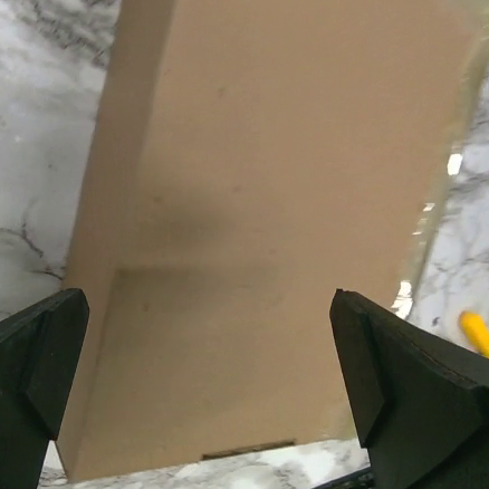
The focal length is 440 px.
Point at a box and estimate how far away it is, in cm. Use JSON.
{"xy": [285, 114], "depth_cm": 17.8}
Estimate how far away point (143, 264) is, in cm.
16.4
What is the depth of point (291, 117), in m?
0.180
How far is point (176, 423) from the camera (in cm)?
18.9
